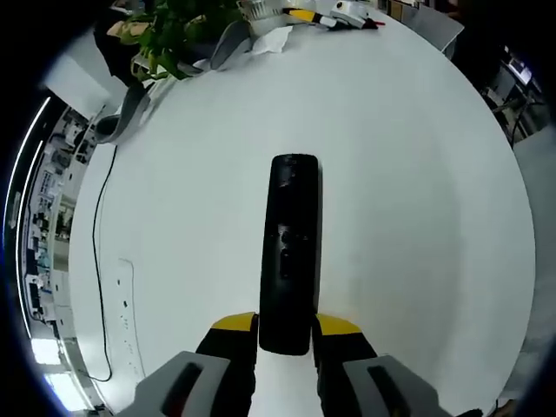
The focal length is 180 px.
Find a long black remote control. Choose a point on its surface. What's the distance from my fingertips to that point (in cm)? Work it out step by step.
Where the fingertips would meet: at (283, 292), depth ~ 12.4 cm
Long black remote control: at (287, 308), depth ~ 10.3 cm
Ahead = object depth - fingertip depth = 10.3 - 12.4 = -2.1 cm
Right of the fingertips ~ 0.2 cm
Down from the fingertips ~ 0.2 cm
Distance = sqrt(ahead**2 + right**2 + down**2) = sqrt((-2.1)**2 + 0.2**2 + 0.2**2) = 2.1 cm
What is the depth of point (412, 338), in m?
0.098
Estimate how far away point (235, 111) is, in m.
0.182
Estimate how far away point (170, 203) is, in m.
0.170
